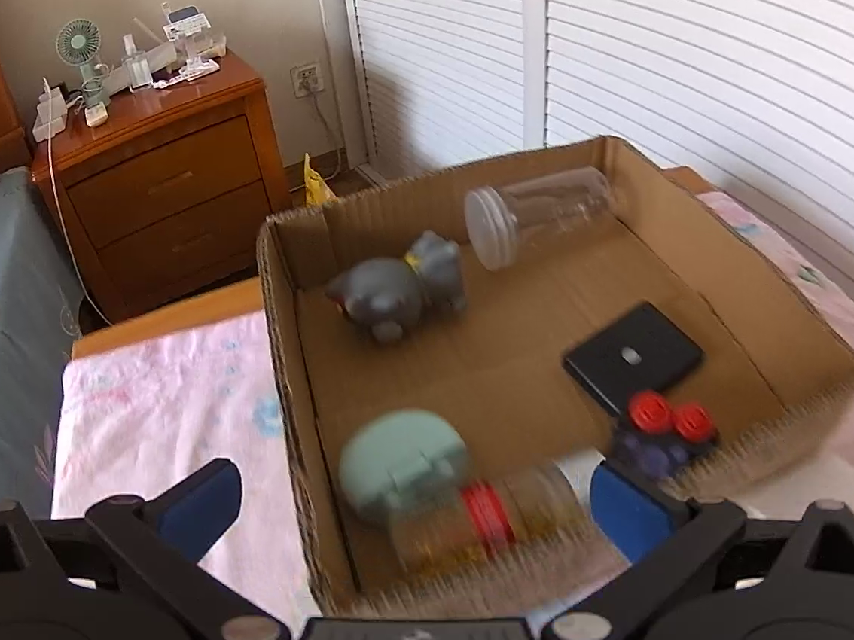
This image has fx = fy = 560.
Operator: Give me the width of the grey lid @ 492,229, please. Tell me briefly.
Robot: Best guess: 3.1cm.
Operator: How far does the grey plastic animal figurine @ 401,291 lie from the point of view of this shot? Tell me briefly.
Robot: Somewhere near 30.0cm.
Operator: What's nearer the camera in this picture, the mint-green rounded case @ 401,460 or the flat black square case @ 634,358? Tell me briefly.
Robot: The mint-green rounded case is in front.
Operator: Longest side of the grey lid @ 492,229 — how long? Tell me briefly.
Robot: Roughly 5.3cm.
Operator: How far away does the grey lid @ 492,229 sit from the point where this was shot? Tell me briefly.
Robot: The depth is 33.9cm.
